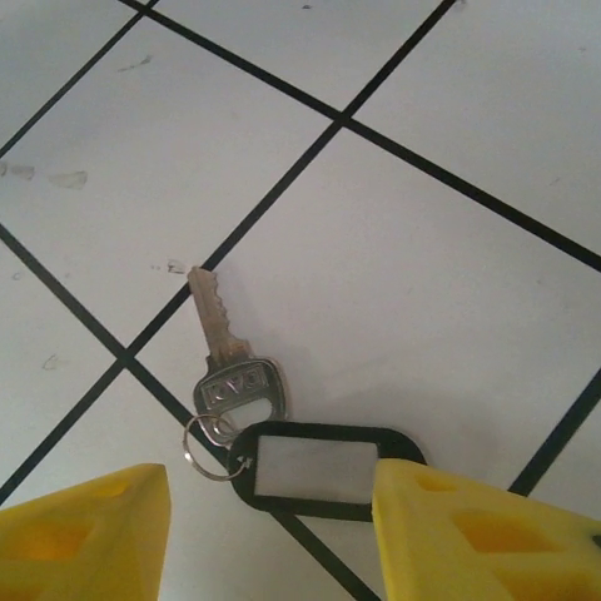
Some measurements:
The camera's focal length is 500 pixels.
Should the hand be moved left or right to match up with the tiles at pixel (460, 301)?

right

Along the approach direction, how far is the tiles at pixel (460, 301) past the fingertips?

0.049 metres

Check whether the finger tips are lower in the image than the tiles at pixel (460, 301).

yes

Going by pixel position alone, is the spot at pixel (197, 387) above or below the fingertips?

above

